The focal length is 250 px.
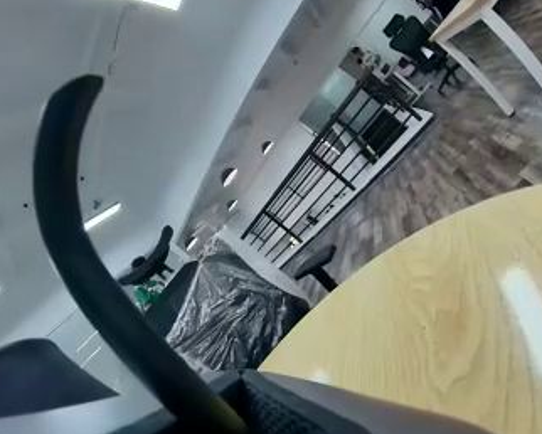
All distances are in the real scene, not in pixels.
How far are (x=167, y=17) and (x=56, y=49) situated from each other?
4.929ft

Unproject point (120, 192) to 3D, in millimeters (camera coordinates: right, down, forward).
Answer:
(-3133, -577, 4784)

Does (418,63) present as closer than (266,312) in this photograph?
No

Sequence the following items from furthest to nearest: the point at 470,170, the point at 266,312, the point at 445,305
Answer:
the point at 470,170 > the point at 266,312 > the point at 445,305

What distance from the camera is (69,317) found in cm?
320.1

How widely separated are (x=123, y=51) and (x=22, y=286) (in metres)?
3.995

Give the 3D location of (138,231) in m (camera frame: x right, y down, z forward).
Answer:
(-2.833, 0.265, 5.002)

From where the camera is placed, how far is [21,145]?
2.238 metres

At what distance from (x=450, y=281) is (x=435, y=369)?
0.084m

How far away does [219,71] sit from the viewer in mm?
3392

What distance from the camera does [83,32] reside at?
2110 mm

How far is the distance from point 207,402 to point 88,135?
4.282 metres

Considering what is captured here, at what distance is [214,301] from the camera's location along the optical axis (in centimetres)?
97.6

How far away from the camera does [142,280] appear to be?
1.059 metres

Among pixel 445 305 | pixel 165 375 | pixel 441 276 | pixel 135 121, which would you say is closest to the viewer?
pixel 165 375

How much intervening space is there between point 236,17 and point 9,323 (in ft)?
18.428

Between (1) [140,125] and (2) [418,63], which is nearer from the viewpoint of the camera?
(2) [418,63]

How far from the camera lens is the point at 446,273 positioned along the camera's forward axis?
21.1 cm

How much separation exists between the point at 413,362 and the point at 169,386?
191 mm

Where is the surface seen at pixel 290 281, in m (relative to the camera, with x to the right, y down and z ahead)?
(0.087, 0.280, 1.079)

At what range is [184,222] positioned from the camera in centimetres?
514.5

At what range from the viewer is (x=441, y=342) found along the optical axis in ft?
0.530

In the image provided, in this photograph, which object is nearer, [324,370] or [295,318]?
[324,370]
